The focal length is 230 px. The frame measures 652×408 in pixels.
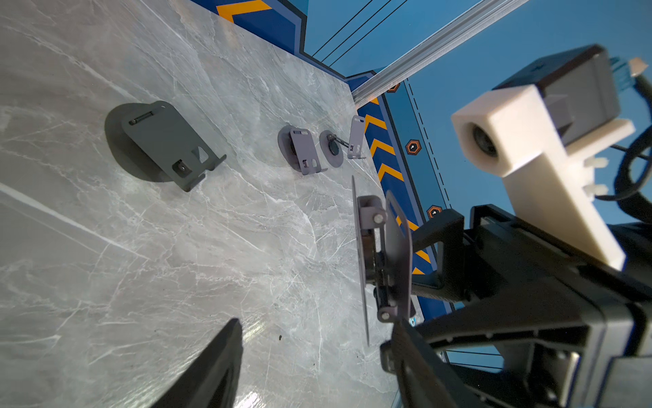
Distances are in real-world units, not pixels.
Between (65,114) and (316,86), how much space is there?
1.484 ft

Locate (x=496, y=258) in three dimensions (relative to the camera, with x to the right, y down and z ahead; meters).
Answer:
(0.109, 0.033, 0.139)

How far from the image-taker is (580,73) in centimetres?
8.7

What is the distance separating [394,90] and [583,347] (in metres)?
0.73

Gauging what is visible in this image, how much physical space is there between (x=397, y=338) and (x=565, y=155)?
100 mm

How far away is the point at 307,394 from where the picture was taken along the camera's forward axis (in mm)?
298

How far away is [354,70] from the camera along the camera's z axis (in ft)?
2.10

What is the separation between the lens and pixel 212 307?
0.24 meters

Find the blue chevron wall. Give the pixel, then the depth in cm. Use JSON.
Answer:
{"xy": [382, 147], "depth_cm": 74.1}

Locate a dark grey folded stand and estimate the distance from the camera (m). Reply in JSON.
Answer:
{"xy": [158, 141], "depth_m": 0.223}

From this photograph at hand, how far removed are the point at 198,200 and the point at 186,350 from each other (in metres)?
0.14

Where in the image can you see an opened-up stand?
[355, 135]

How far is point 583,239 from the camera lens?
0.346ft

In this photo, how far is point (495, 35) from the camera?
1.805 ft

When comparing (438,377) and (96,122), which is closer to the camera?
(438,377)

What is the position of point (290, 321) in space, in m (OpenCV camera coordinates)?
(-0.038, 0.153, 0.308)

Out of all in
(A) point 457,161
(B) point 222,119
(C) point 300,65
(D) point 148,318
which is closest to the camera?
(D) point 148,318

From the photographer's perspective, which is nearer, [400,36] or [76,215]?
[76,215]

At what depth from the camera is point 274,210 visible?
34.0cm

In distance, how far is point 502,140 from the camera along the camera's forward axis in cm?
9.4

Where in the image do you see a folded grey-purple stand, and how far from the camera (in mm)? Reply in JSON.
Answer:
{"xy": [303, 151], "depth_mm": 402}
